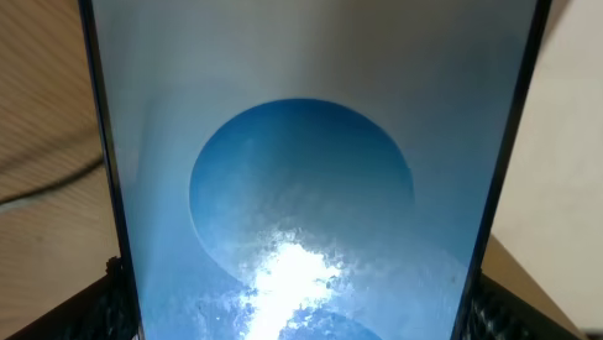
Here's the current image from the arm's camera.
(1) What's the depth of the spot at (x=602, y=263) in this frame? Write numbers in words.
Solution: sixty-four centimetres
(2) Quick one: depth of the spot at (x=336, y=76)? Write numbers in words.
Solution: seven centimetres
(3) How far does the camera sit from the spot at (x=247, y=155)? Write numbers in words.
Solution: eight centimetres
(4) The spot at (x=198, y=114) is less than 20 centimetres from camera, true? (Y/N)
Solution: Y
(5) How far away from the viewer does the spot at (x=287, y=103) sit? Write numbers in words.
Solution: seven centimetres
(6) Depth of the spot at (x=429, y=40) from the viewer? Write numbers in words.
Solution: seven centimetres
(7) I need to know if the spot at (x=198, y=141) is closer than 14 centimetres to the camera. (Y/N)
Solution: Y
